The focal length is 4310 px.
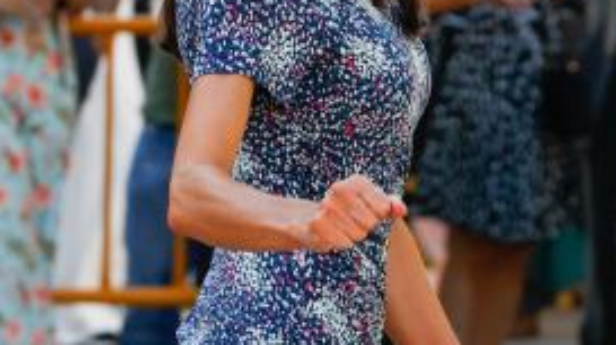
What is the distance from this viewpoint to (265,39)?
5.26 meters

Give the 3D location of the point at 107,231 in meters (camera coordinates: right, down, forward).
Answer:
(-0.58, 0.17, 12.47)

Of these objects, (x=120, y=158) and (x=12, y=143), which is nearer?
(x=12, y=143)

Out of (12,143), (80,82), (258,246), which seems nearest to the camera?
(258,246)

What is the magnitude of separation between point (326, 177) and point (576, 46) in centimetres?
718

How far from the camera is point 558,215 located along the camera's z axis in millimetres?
12031

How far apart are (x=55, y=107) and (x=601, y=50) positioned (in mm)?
1830

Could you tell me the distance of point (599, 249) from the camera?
42.2ft

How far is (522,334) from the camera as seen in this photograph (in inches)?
649

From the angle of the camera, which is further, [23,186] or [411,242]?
[23,186]

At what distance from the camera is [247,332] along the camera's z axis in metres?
5.39

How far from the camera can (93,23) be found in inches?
482

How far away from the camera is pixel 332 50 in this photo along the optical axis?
5360 millimetres

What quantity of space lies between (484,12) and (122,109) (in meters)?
4.09

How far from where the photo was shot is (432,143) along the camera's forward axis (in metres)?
11.8

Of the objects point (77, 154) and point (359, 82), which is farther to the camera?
point (77, 154)

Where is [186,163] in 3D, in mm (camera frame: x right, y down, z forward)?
(-144, -11, 5091)

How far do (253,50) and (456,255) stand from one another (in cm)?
695

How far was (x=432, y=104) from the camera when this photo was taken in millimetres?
11537

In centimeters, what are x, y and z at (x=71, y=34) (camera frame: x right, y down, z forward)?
(-68, -40, 1238)

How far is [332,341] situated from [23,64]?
21.1 feet

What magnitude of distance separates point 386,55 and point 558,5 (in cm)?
694

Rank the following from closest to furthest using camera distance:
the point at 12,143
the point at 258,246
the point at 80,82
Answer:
the point at 258,246, the point at 12,143, the point at 80,82
